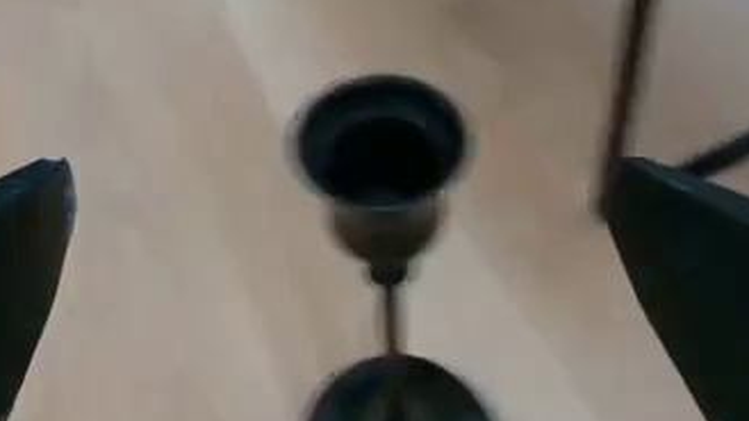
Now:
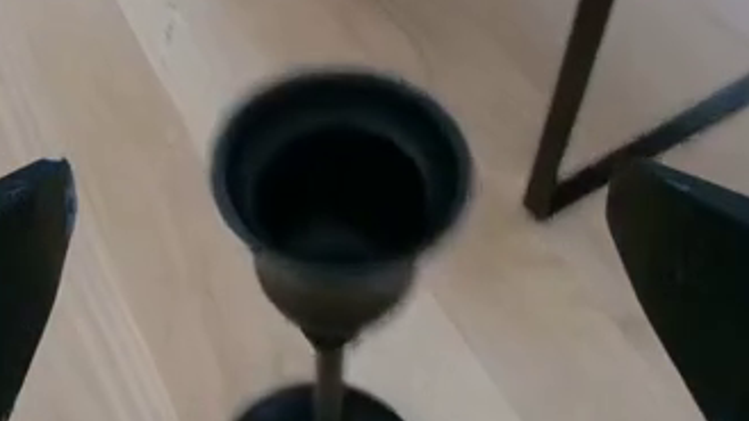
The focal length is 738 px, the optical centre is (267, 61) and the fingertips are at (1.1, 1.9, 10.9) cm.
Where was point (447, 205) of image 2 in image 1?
[452, 169]
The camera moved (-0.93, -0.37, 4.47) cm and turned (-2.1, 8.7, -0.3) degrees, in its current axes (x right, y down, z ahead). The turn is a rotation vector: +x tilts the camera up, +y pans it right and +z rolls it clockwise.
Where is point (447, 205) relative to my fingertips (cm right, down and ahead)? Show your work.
In image 1: (452, 169)
Lens distortion: small
Corrected for the turn = (452, 169) rotated by (2.1, -8.7, 0.3) degrees = (335, 140)
Parallax in x = 335 − 447 = -112 px
Pixels from centre = 335 − 267 = 68 px
Depth = (focal length × move right − pixels from centre × move ahead) / parallax = (738 × (-0.93) − 68 × 4.47) / (-112) = (-686.34 − 303.96) / (-112) = -990.3 / (-112) = 8.8 cm
Right of the camera = (x − centre x) × depth / focal length = (447 − 267) × 8.8 / 738 = 2.1 cm
Down from the camera = (y − centre y) × depth / focal length = (205 − 61) × 8.8 / 738 = 1.7 cm
From the fingertips = (right, down, depth) − fingertips = (2.1, 1.7, 8.8) − (1.1, 1.9, 10.9) = (1.0, -0.2, -2.1) cm
Would closing now pinch that exact spot? yes
